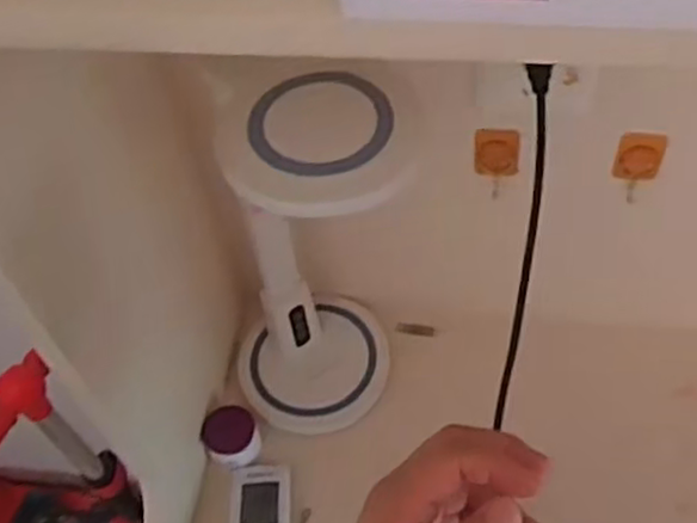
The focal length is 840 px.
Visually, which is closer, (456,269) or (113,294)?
(113,294)

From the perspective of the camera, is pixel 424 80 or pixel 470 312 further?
pixel 470 312

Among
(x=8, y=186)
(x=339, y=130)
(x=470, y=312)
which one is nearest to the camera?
(x=8, y=186)

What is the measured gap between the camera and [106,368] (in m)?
0.578

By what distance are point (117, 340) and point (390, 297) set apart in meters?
0.309

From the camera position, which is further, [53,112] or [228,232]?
[228,232]

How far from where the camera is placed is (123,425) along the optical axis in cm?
62.2

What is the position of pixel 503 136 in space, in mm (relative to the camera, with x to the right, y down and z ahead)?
(119, -96, 642)

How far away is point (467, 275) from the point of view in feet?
2.667

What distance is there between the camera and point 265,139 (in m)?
0.505

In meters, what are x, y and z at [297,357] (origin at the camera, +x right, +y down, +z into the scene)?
(-0.048, 0.091, 0.800)

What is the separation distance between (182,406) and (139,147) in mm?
246

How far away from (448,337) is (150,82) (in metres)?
0.389

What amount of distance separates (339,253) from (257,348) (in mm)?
121

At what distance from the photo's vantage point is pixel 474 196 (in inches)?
30.94

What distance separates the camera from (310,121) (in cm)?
53.2

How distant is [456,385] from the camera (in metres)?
0.795

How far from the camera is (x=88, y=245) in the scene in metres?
0.533

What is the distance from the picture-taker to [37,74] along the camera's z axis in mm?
458

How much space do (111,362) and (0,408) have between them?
11.03 inches

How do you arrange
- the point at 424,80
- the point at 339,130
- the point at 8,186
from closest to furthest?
the point at 8,186 → the point at 339,130 → the point at 424,80

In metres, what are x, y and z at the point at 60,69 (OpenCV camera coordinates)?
(-0.162, -0.108, 0.479)

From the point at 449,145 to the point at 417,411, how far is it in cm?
24.9
